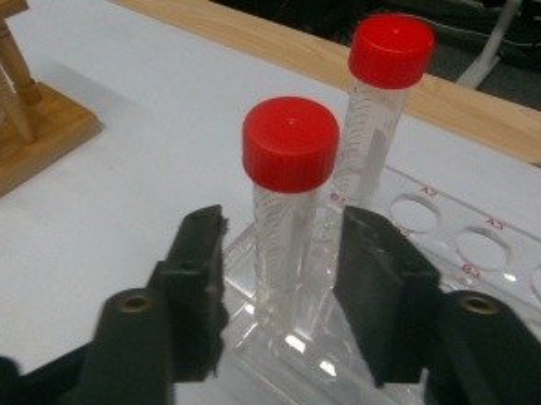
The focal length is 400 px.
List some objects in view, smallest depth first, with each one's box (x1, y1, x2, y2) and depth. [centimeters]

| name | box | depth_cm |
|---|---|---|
| glass test tube | [243, 97, 338, 319] | 8.0 |
| glass test tube | [327, 15, 435, 226] | 10.2 |

